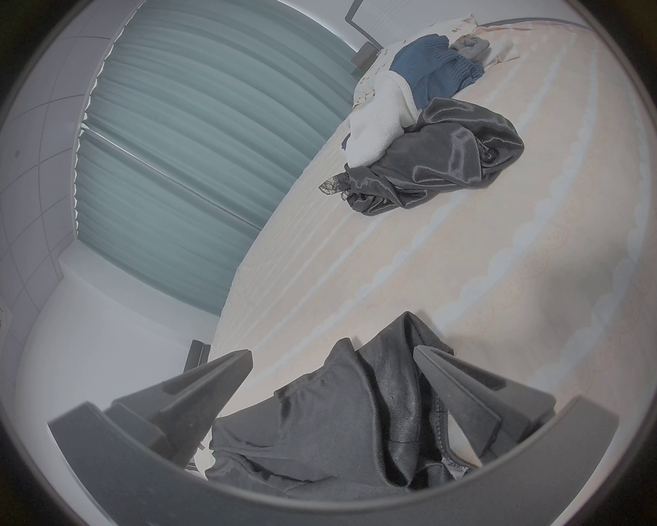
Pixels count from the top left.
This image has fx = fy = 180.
Distance of point 322,255 relative to point 438,318, in millimetres? Roughly is fine.
227

Distance of point 258,289 relative to point 335,383, in millimetres? Roughly is fine.
491

Distance of point 221,211 relative to point 460,191, in millimetres? Roughly is fine.
1780

How far is point 221,211 from me, looking through this camera, in millimetres? Roughly is fine.
1461

Nearer to camera: point 335,383, or point 258,289?
point 335,383

Give me the range from the camera to point 479,245. (in millimetres) Roughly is fine.
114

